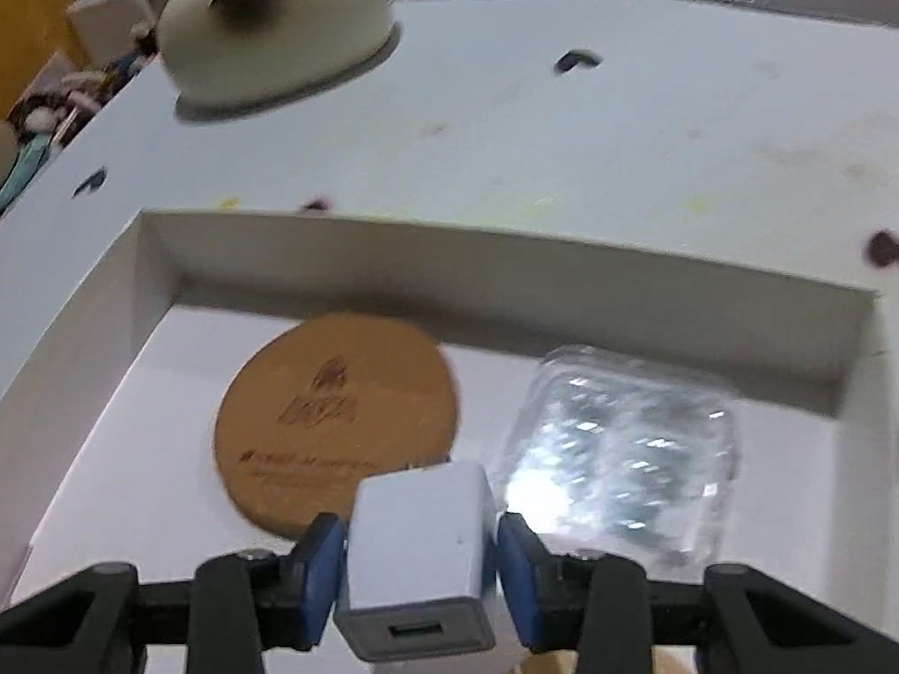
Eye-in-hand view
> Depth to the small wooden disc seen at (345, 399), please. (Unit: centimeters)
24.7
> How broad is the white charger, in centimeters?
2.9
